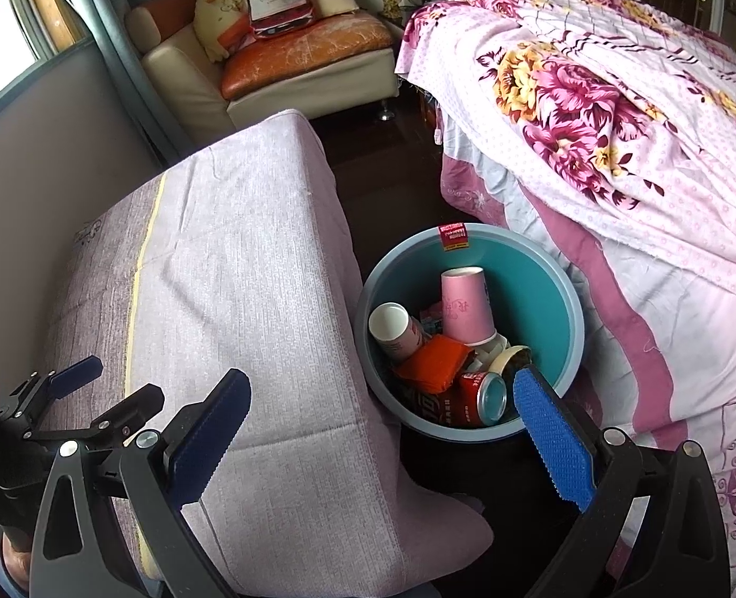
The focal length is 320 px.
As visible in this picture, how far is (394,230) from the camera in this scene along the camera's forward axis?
989 mm

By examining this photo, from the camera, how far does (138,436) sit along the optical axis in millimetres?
66

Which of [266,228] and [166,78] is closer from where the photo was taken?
[266,228]

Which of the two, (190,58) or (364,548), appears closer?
(364,548)

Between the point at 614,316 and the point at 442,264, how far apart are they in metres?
0.222

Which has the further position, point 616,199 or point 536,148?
point 536,148

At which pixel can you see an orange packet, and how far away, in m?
(435,365), 0.321 m

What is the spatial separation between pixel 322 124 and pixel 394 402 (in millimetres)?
1288

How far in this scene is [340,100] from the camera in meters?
1.029

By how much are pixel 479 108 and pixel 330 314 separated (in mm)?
388

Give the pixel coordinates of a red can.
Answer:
(472, 399)

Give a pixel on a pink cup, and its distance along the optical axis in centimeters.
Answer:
(464,307), 36.8 centimeters

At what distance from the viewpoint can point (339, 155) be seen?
1.183 m

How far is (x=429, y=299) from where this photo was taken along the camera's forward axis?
43.6 cm

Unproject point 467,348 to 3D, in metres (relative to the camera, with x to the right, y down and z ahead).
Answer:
(0.108, 0.055, 0.337)

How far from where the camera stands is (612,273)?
0.278 metres

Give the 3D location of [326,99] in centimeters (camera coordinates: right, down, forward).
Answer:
(-15.9, -72.2, 101.1)

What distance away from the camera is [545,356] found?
35.3cm

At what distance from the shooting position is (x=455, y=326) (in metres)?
0.377

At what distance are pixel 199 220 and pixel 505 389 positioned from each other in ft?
1.377
